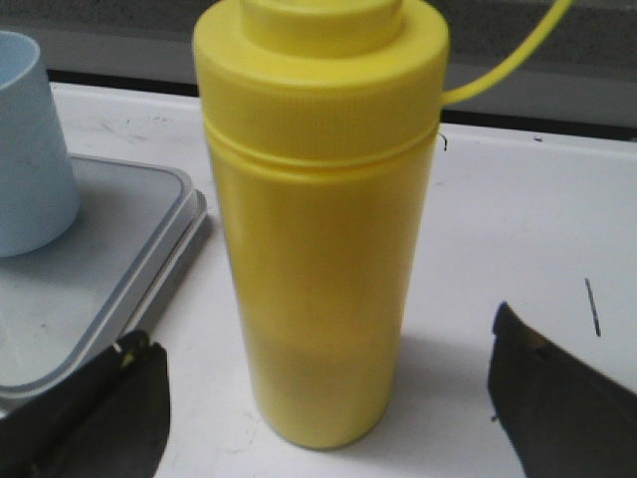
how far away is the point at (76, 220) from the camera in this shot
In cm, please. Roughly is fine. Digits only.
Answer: 26
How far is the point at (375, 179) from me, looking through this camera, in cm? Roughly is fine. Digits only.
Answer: 12
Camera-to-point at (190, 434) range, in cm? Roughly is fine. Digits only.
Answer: 21
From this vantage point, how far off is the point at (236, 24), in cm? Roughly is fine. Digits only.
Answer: 12
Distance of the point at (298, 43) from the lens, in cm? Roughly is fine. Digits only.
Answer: 11
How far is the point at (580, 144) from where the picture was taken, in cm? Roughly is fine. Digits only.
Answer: 36
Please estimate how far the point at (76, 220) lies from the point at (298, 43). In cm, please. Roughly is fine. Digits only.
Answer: 20
